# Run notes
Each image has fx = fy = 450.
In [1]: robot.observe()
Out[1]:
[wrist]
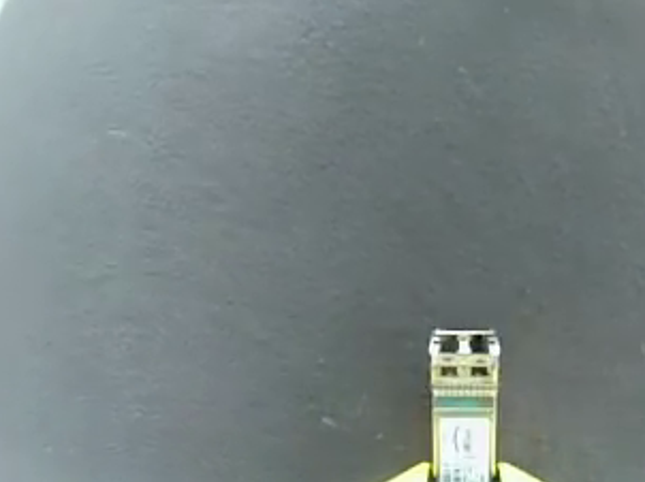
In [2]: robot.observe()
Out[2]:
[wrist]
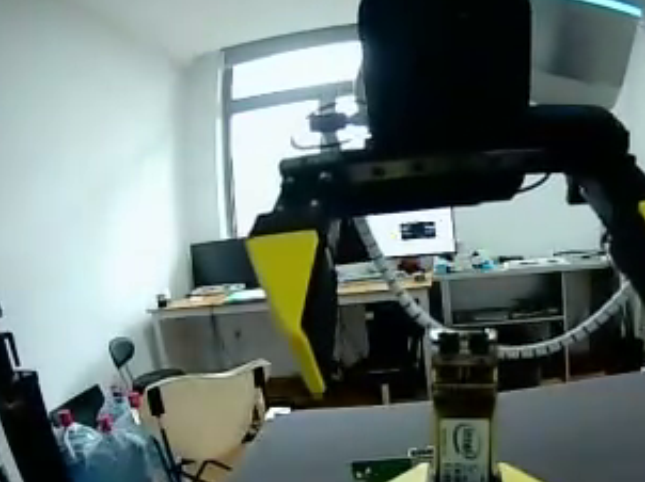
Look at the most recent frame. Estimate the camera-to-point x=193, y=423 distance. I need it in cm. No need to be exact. Depth: 138 cm.
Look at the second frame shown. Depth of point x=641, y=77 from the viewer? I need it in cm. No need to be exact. It's about 244 cm away.
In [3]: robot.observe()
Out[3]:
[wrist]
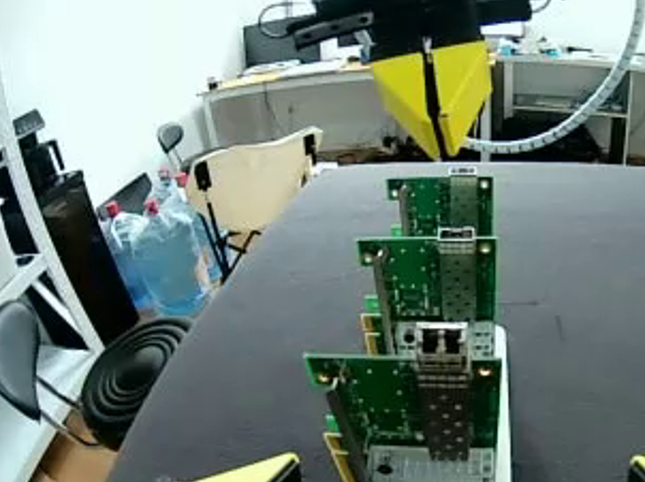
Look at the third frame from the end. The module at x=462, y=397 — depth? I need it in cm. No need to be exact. Around 9 cm.
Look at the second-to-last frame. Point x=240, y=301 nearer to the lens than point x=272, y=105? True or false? true
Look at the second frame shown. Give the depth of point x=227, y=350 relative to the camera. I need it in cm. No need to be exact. Close to 322 cm.
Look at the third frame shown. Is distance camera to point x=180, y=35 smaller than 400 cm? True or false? true
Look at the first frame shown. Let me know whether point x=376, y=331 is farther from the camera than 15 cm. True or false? false
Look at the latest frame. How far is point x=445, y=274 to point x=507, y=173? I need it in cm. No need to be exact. roughly 50 cm
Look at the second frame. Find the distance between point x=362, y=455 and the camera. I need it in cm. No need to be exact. Looks like 54 cm.
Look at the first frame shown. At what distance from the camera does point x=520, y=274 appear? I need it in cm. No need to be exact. It's roughly 9 cm from the lens.
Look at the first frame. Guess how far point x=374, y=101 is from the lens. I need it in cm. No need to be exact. Around 10 cm.
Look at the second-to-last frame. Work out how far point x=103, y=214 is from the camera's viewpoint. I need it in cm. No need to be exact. 253 cm from the camera.
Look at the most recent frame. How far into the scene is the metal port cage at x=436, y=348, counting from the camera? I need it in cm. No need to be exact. Close to 13 cm.
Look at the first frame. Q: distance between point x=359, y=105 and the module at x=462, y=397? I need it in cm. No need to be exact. About 7 cm apart.
